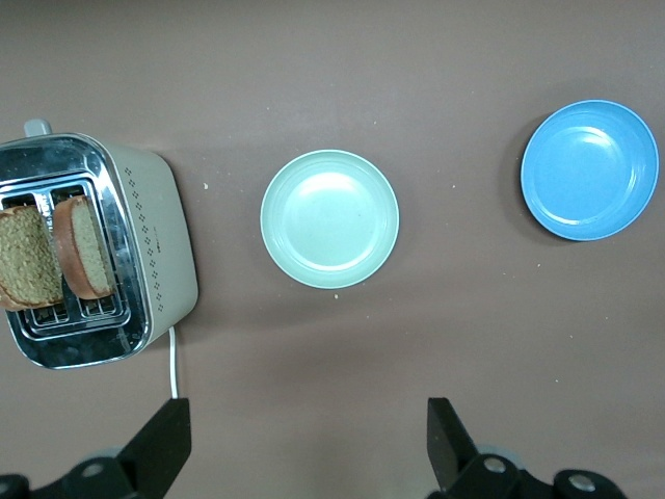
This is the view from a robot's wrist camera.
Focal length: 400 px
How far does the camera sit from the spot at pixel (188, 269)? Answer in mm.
The depth is 571 mm.
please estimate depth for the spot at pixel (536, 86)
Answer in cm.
Maybe 58.0 cm.
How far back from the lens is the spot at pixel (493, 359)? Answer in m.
It's about 0.638 m away.
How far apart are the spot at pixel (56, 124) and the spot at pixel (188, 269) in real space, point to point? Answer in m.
Estimated: 0.290 m.
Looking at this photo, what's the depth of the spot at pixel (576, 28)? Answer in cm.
About 57.1 cm.
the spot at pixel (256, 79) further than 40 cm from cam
yes
